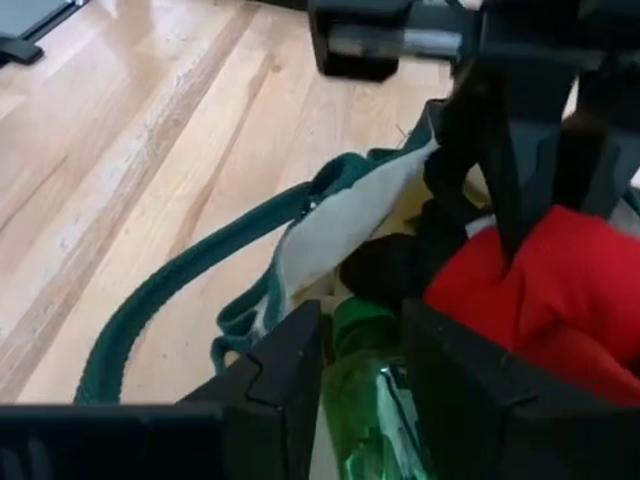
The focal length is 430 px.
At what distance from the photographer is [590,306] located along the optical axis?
0.423 feet

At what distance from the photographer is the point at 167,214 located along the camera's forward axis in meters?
0.314

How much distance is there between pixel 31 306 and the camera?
25.3 cm

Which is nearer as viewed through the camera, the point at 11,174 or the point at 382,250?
the point at 382,250

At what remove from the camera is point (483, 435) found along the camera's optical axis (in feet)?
0.209

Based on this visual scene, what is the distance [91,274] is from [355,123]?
270 millimetres

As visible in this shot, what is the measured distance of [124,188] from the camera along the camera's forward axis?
0.323m

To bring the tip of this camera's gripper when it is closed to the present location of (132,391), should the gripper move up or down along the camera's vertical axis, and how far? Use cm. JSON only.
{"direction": "down", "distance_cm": 6.3}

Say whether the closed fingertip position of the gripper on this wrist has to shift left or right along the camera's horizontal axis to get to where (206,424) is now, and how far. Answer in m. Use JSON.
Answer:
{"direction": "left", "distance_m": 0.019}

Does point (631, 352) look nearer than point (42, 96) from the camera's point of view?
Yes

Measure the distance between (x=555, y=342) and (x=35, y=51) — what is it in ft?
1.618

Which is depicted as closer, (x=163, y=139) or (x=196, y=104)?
(x=163, y=139)

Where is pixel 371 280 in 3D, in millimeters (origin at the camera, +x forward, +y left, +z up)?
(154, -18, -14)

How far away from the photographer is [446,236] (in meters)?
0.159

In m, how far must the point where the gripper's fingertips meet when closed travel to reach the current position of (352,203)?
0.049

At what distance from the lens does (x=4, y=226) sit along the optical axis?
286mm

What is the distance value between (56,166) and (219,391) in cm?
33.5

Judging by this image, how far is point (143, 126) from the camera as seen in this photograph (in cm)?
37.2

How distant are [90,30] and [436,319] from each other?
0.520 m

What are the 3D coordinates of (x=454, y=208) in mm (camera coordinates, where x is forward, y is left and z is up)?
(162, -50, 12)

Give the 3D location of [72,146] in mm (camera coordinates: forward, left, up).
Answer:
(344, 199, 76)

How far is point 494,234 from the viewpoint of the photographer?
155 mm

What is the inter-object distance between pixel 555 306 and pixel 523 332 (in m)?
0.013

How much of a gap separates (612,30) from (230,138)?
29.9 cm

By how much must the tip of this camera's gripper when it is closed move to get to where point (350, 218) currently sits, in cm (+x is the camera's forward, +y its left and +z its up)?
(3.6, 0.0, 2.6)

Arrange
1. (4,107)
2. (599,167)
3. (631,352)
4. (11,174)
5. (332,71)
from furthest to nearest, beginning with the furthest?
(4,107) → (11,174) → (332,71) → (599,167) → (631,352)

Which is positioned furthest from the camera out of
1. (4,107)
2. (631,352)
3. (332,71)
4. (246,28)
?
(246,28)
